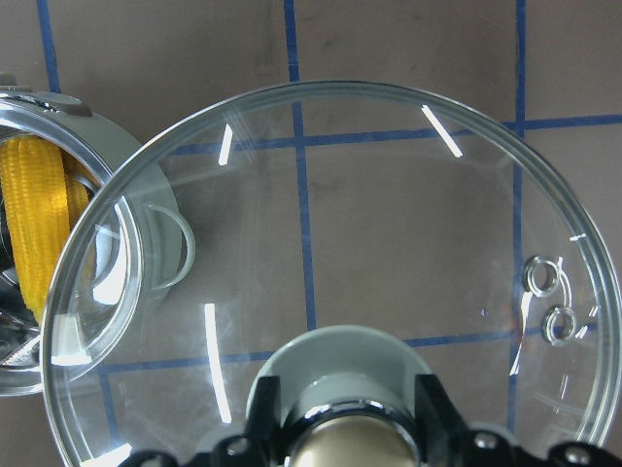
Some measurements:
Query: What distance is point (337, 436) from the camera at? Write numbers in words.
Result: thirteen centimetres
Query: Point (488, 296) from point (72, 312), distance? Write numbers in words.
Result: forty-two centimetres
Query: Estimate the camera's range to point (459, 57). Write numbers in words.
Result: forty-seven centimetres
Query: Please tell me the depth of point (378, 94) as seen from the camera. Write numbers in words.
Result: eighteen centimetres
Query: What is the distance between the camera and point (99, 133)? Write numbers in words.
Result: thirty-seven centimetres
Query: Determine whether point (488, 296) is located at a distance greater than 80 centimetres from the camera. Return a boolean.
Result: false
